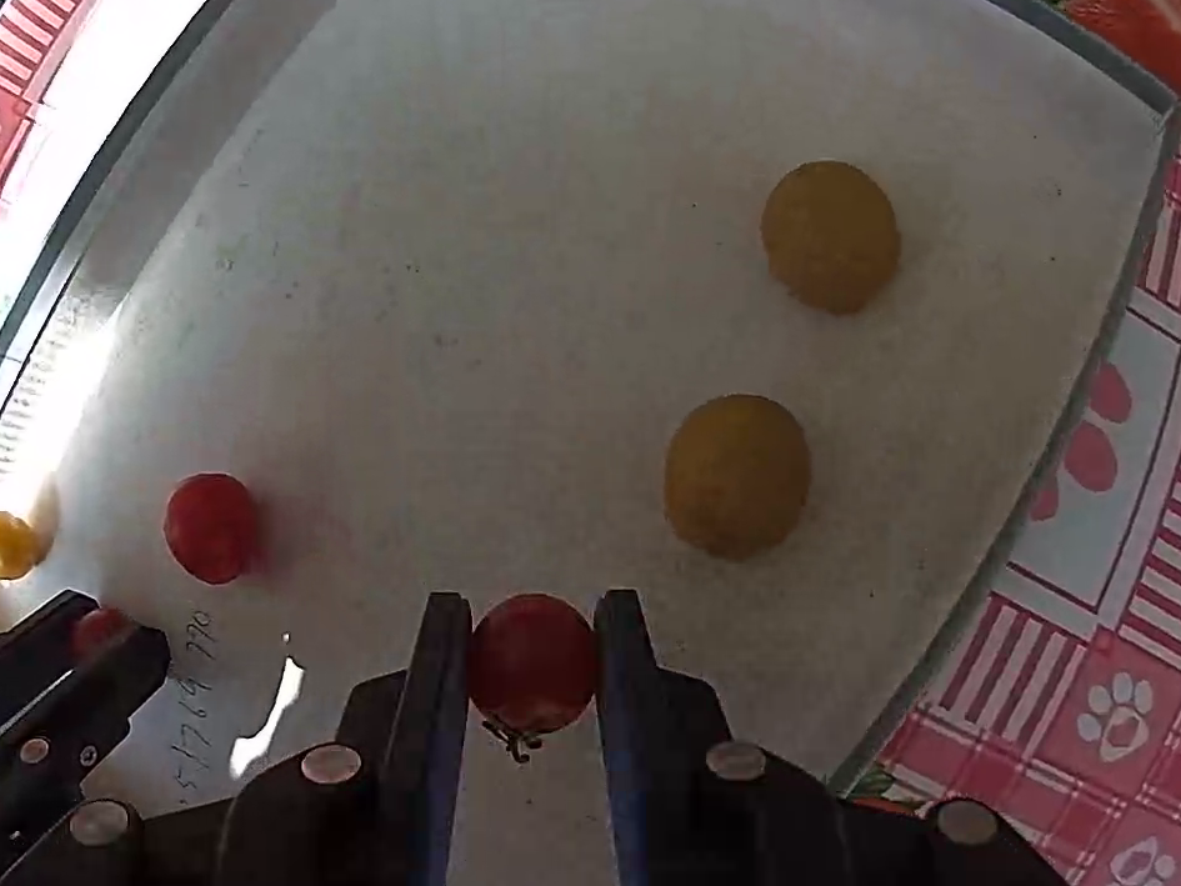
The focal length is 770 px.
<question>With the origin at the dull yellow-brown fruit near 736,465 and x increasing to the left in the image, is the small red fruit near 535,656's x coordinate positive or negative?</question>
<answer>positive</answer>
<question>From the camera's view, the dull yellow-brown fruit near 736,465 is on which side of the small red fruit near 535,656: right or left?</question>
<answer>right</answer>
